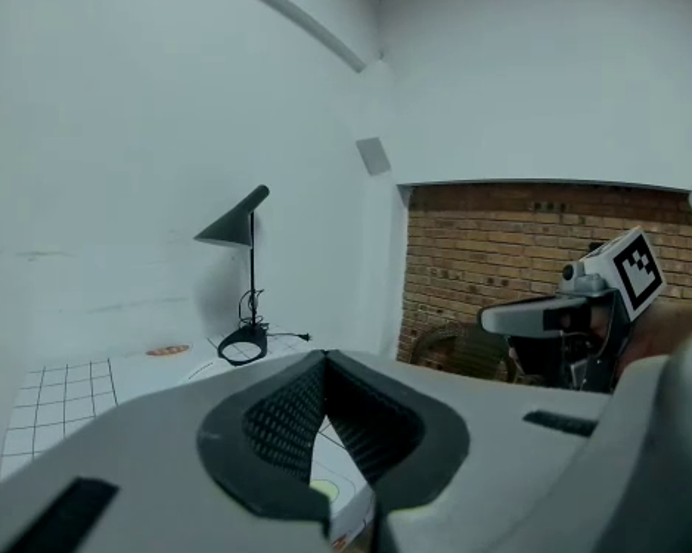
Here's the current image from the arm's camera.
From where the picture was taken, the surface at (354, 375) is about 86 mm away.
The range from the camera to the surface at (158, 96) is 369 mm.
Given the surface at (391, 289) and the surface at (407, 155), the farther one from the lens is the surface at (391, 289).
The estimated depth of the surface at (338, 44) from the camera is 806 mm.
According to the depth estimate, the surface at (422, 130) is 1063 mm from the camera.
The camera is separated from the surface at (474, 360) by 1134 mm.
